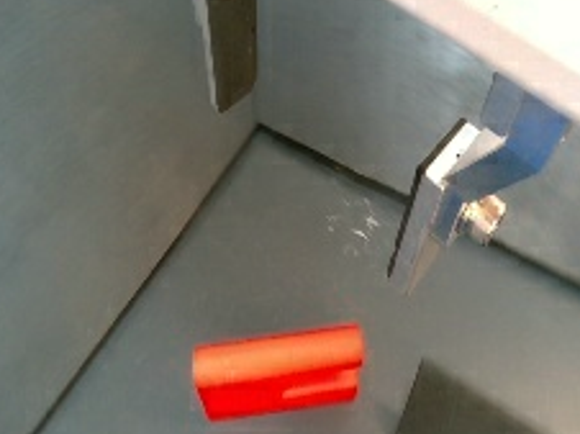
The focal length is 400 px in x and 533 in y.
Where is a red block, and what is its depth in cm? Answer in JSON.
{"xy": [319, 365], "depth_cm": 23.8}
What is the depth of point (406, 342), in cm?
29.5
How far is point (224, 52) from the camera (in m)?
0.16
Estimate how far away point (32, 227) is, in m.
0.27
